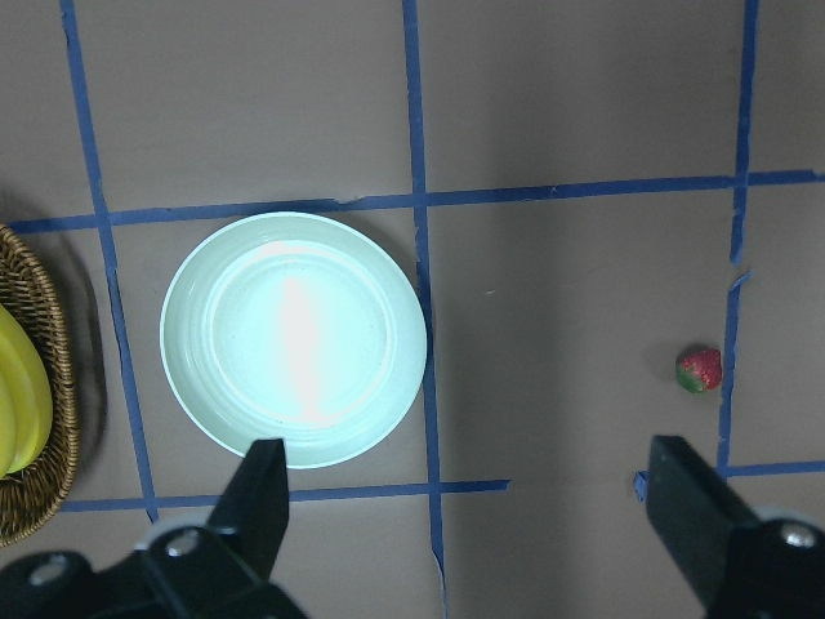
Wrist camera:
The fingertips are 310 mm off the tabletop.
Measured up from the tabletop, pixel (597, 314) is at 0 mm.
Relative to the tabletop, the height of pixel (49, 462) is 22 mm.
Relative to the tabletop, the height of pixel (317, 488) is 0 mm.
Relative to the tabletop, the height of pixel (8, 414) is 63 mm.
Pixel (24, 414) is 47 mm above the tabletop.
